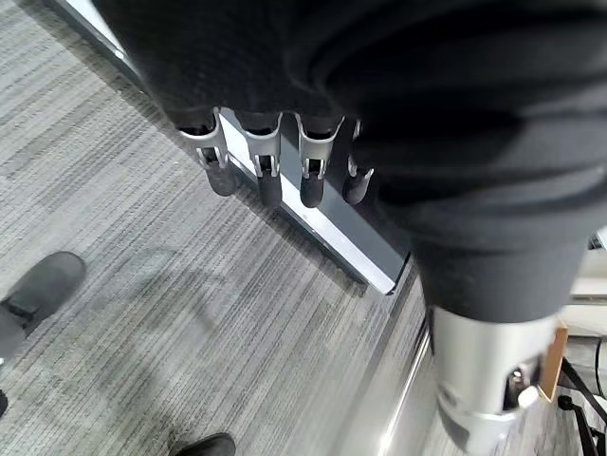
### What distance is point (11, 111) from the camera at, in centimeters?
46.4cm

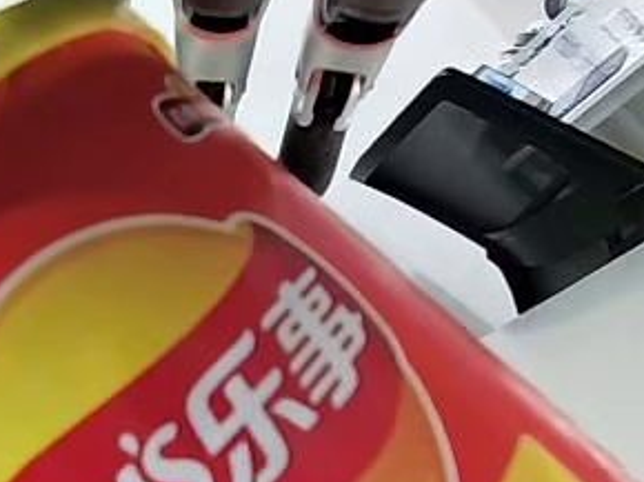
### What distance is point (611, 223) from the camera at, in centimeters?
123.9cm

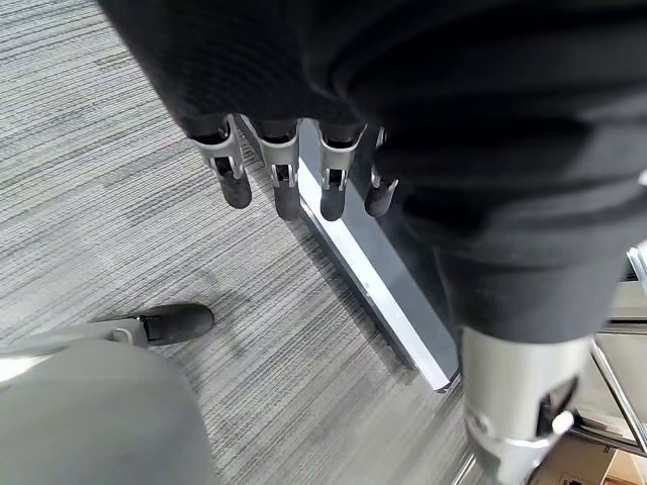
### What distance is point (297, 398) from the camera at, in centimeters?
60.1cm

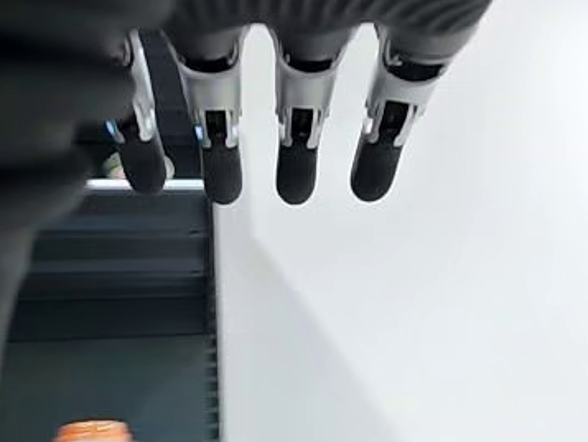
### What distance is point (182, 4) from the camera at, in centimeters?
8.7cm

